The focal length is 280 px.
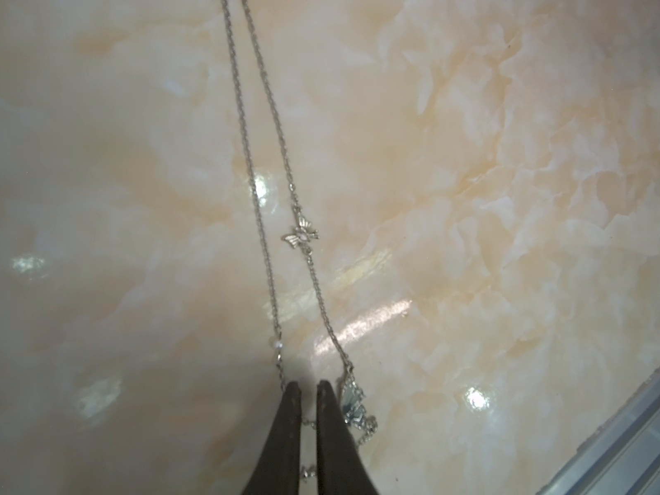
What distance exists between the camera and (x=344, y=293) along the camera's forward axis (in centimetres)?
10.8

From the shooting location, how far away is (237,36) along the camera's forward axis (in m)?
0.094

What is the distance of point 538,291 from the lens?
149mm

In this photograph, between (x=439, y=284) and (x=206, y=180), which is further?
(x=439, y=284)

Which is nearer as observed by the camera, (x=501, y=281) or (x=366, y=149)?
(x=366, y=149)

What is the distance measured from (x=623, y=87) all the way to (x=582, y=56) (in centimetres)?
3.9

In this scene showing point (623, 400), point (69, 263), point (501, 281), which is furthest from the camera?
point (623, 400)

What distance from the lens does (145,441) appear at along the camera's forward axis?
8.2 cm

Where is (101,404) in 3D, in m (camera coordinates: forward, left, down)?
(0.078, 0.068, 0.043)

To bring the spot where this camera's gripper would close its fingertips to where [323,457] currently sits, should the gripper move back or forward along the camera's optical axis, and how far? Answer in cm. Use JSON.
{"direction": "back", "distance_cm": 3.1}

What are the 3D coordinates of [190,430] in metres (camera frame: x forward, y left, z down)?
(0.087, 0.045, 0.055)

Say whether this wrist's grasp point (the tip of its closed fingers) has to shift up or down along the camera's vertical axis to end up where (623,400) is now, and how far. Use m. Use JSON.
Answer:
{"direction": "down", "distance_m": 0.033}

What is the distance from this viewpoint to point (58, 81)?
2.94 inches

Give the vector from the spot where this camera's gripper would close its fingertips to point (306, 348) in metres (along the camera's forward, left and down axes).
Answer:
(0.006, 0.002, -0.014)

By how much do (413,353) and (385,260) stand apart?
0.127 feet

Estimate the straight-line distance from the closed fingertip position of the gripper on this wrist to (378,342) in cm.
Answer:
3.4

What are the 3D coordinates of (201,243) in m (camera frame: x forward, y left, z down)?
(0.089, 0.043, -0.001)

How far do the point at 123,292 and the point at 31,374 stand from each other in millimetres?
30

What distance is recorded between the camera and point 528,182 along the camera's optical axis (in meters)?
0.147

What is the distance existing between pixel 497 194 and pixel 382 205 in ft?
0.211

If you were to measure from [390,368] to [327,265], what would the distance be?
0.156 ft

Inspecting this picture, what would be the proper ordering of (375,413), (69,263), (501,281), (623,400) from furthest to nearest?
(623,400), (501,281), (375,413), (69,263)

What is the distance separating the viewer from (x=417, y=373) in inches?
4.73

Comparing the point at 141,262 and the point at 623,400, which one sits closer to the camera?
the point at 141,262

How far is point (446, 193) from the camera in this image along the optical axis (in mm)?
128

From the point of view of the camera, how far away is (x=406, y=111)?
12.1 centimetres

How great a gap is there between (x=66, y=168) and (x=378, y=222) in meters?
0.105
